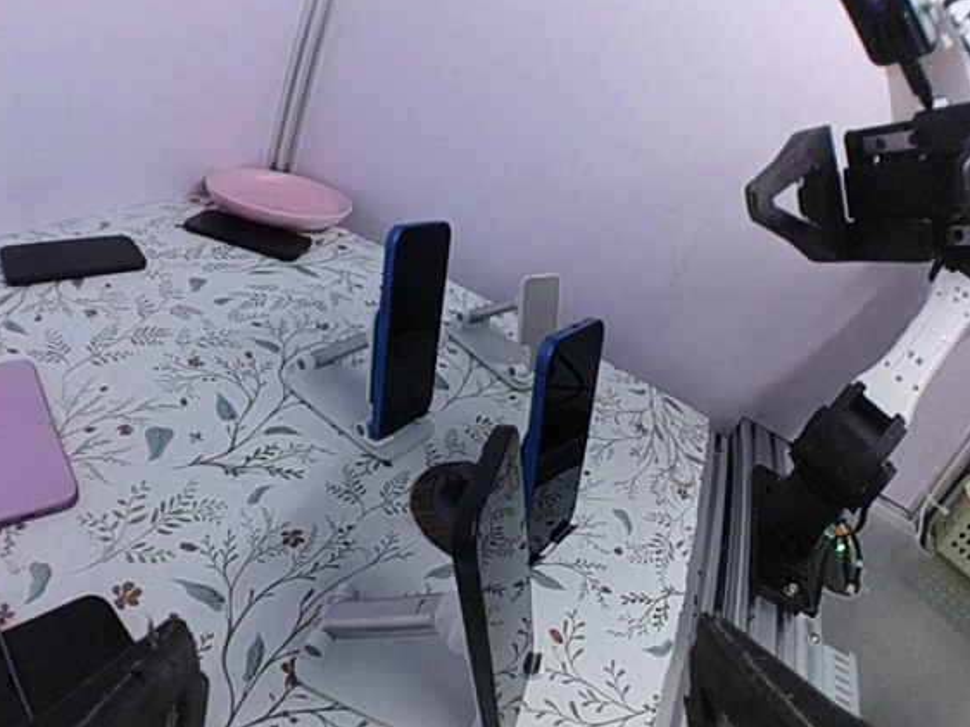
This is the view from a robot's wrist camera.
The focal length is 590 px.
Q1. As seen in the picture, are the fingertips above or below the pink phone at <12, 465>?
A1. below

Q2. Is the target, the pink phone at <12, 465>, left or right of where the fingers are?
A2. left

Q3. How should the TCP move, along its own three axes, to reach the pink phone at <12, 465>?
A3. 25.7 cm to the left, then 9.1 cm down, then 16.5 cm forward

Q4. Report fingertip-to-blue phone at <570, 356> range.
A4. 23.0 cm

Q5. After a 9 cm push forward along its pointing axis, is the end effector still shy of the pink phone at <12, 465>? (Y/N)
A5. Y

